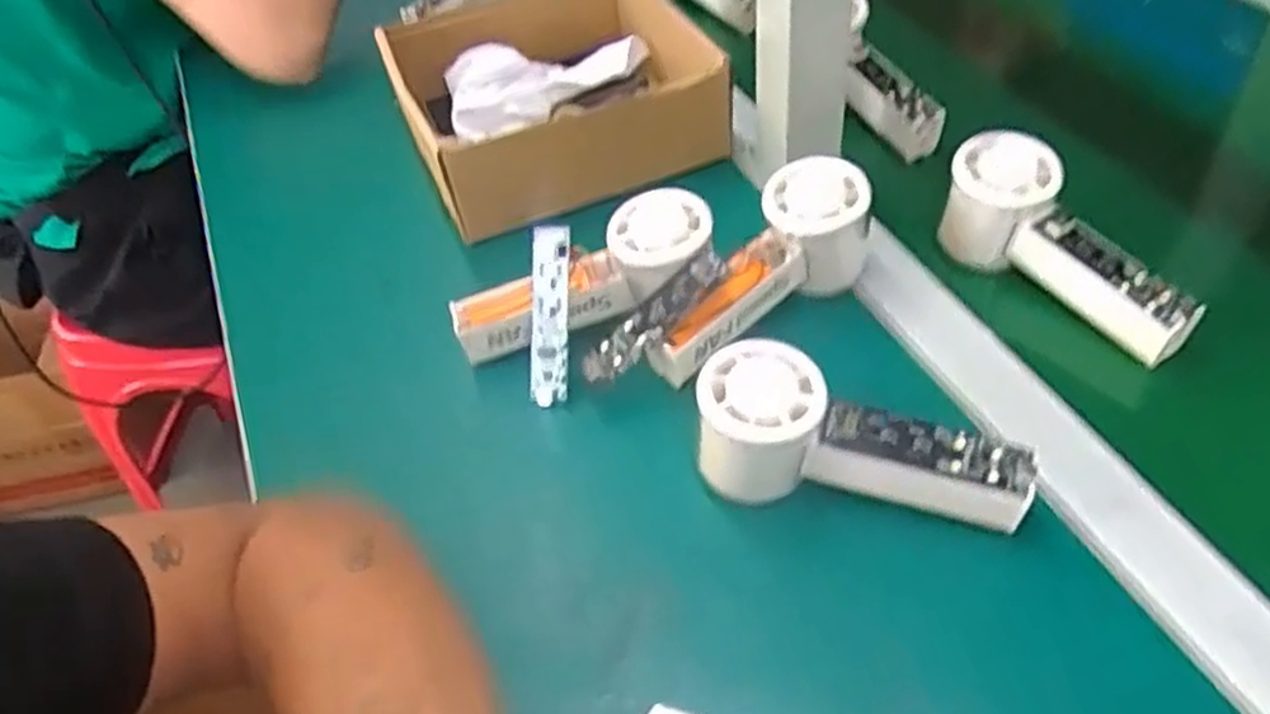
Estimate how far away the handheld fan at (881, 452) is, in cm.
42.9
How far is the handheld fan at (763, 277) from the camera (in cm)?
50.8
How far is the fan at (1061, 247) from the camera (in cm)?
51.3
